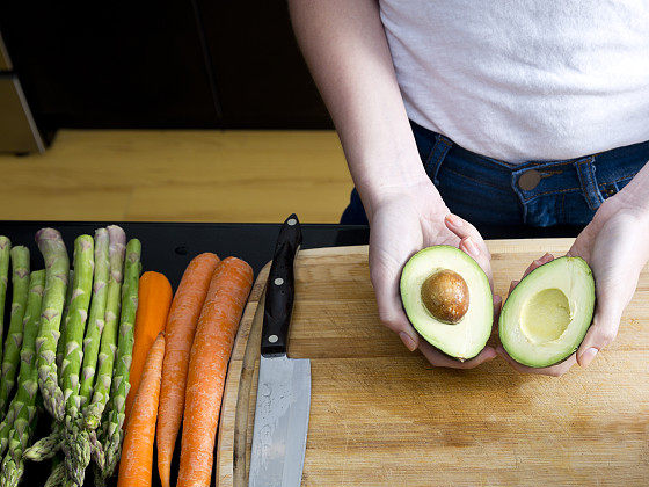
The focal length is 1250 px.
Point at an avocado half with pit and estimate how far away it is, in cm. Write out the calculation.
Location: (447, 300)
Edges: (423, 249), (474, 355)
Size in the image = √((474 - 423)² + (355 - 249)²) = 118 px
Actual size ≈ 9.4 cm
Distance = focal length × actual size / size in the image = 1250 × 9.4 / 118 = 99.6 cm
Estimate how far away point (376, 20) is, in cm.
111.7
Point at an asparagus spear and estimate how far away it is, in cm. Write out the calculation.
Location: (99, 355)
Edges: (78, 485), (117, 227)
Size in the image = √((117 - 78)² + (485 - 227)²) = 261 px
Actual size ≈ 21.7 cm
Distance = focal length × actual size / size in the image = 1250 × 21.7 / 261 = 103.9 cm
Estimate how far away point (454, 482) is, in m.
0.971
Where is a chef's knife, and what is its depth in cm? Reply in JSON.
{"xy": [276, 416], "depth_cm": 100.3}
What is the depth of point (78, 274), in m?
1.074
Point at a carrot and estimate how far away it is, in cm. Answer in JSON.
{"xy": [209, 383], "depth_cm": 102.1}
